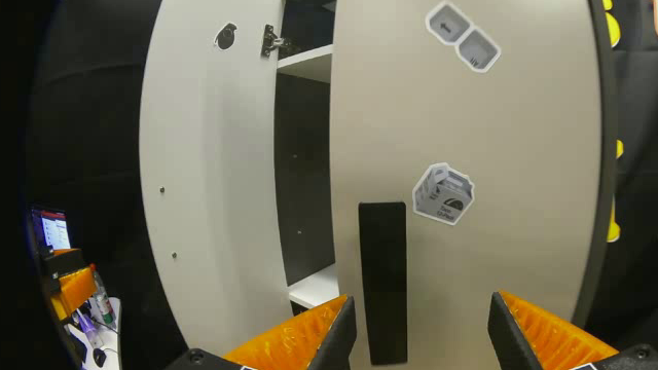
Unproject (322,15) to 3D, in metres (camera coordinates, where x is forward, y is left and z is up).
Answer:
(0.584, 0.044, 0.416)

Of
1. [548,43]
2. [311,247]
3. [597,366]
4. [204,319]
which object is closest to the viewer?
[597,366]

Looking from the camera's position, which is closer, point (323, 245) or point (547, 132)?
point (547, 132)

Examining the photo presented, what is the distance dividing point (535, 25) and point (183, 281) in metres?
0.595

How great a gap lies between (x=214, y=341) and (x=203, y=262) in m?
0.177

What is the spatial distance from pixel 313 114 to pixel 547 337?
24.05 inches

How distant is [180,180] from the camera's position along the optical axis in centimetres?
42.8

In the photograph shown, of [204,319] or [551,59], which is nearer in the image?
[551,59]

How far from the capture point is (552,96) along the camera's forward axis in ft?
0.702

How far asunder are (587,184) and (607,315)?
77.4 centimetres

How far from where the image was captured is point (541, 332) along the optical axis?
85 mm

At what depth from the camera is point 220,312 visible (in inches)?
19.29

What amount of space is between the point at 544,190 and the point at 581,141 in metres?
0.066

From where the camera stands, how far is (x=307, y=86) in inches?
23.96

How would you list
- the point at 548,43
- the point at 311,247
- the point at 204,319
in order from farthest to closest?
the point at 311,247, the point at 204,319, the point at 548,43

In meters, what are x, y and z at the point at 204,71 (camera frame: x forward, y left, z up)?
(0.424, 0.212, 0.197)

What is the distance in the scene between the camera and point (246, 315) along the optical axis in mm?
537

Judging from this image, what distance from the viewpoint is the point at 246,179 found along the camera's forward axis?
0.530 meters

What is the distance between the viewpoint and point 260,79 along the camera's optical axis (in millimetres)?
514

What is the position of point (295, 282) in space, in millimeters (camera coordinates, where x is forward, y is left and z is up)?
(642, 82, -233)

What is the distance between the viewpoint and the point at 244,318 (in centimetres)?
53.1

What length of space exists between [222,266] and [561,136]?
52.9 cm
